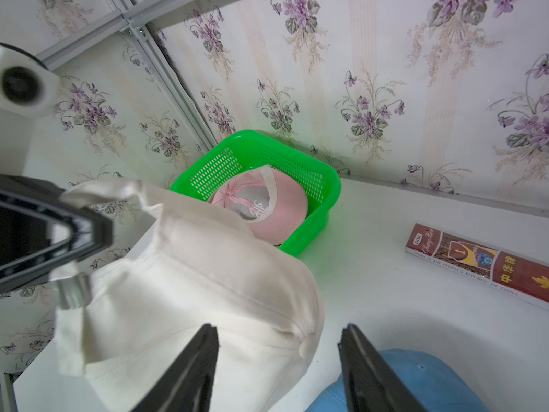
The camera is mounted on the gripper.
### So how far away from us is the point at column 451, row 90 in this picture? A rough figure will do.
The point at column 451, row 90 sits about 13 in away.

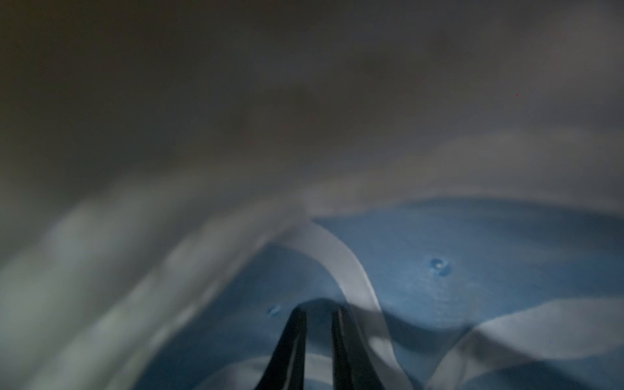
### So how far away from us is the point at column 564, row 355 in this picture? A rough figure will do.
The point at column 564, row 355 sits about 3 in away.

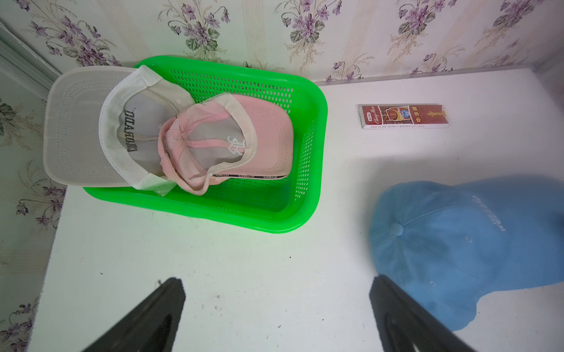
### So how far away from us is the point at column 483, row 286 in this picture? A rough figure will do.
The point at column 483, row 286 sits about 10 in away.

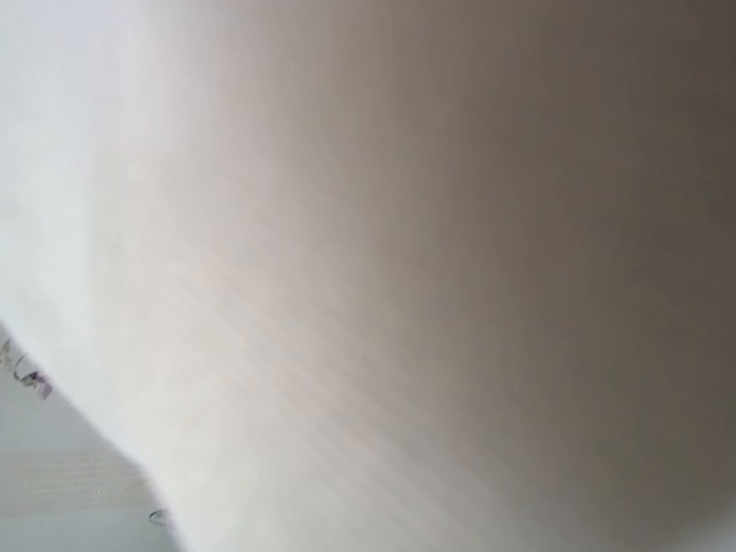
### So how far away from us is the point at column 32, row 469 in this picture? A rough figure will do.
The point at column 32, row 469 sits about 12 in away.

